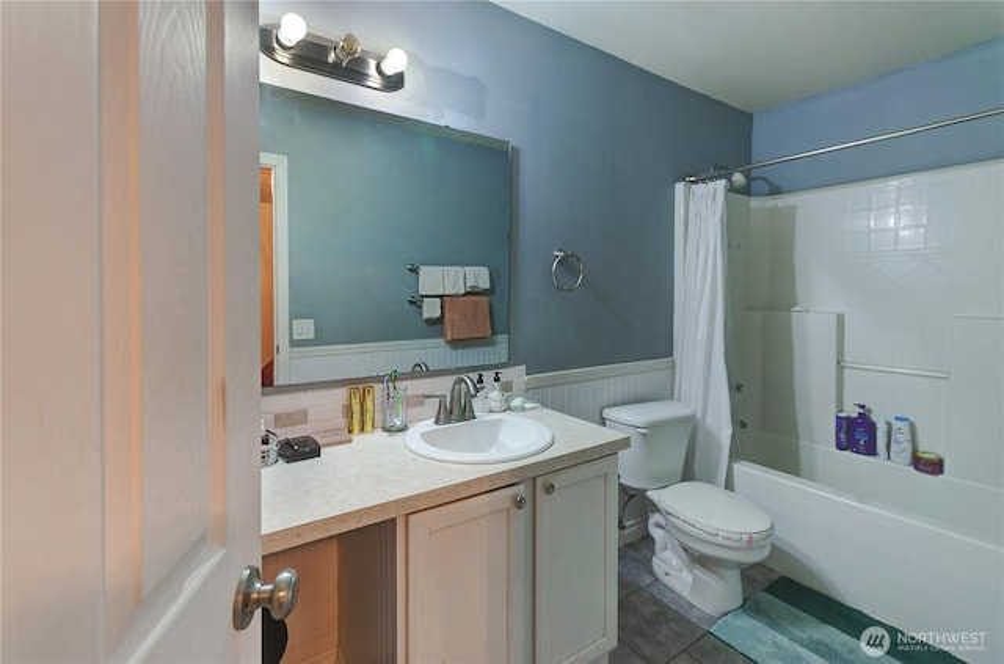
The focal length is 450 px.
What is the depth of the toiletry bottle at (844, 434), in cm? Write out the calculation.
Endpoints: (843, 411), (841, 451)
Actual size ≈ 21.2 cm
Size in pixels = √((843 - 841)² + (451 - 411)²) = 40 px
Distance from the camera = focal length × actual size / size in pixels = 450 × 21.2 / 40 = 238.5 cm
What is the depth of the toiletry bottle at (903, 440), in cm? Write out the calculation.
Endpoints: (903, 415), (901, 465)
Actual size ≈ 24.7 cm
Size in pixels = √((903 - 901)² + (465 - 415)²) = 50 px
Distance from the camera = focal length × actual size / size in pixels = 450 × 24.7 / 50 = 222.3 cm
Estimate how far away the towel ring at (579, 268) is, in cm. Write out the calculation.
Endpoints: (567, 250), (567, 291)
Actual size ≈ 18.4 cm
Size in pixels = 291 - 250 = 41 px
Distance from the camera = focal length × actual size / size in pixels = 450 × 18.4 / 41 = 202.0 cm
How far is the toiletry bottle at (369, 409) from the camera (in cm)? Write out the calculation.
Endpoints: (368, 384), (368, 433)
Actual size ≈ 16.3 cm
Size in pixels = 433 - 384 = 49 px
Distance from the camera = focal length × actual size / size in pixels = 450 × 16.3 / 49 = 149.7 cm
